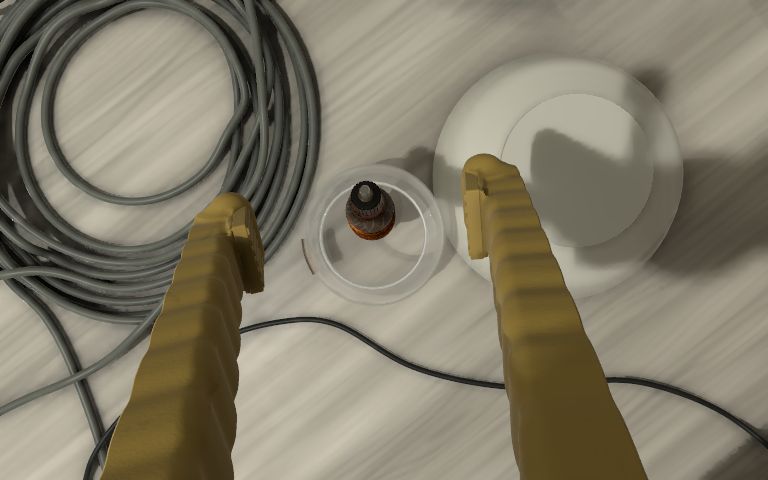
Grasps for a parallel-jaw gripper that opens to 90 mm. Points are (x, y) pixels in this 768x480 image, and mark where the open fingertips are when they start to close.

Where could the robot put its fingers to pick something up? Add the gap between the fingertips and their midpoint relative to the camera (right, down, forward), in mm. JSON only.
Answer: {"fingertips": [[328, 211], [406, 206]], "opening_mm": 59, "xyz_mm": [-12, -23, 349]}

